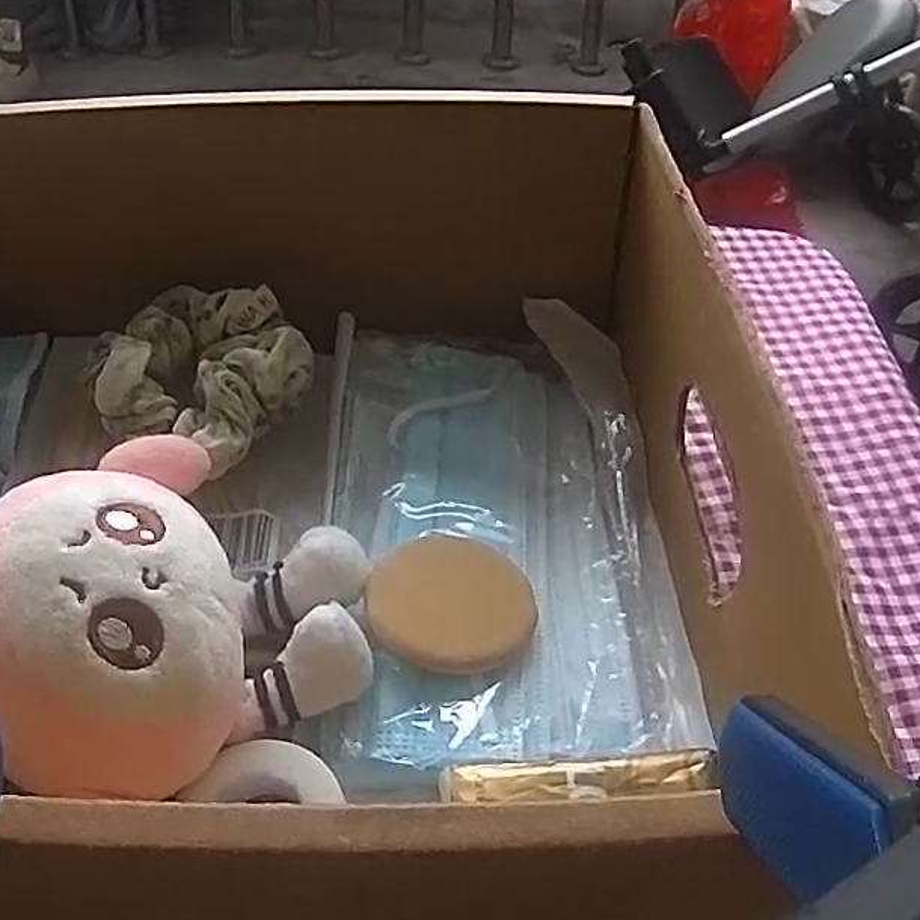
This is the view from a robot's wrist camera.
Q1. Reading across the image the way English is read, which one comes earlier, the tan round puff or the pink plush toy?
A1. the pink plush toy

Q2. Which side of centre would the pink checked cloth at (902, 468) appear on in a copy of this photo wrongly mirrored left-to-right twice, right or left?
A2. right

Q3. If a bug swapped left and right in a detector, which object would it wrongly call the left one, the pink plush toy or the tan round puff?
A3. the tan round puff

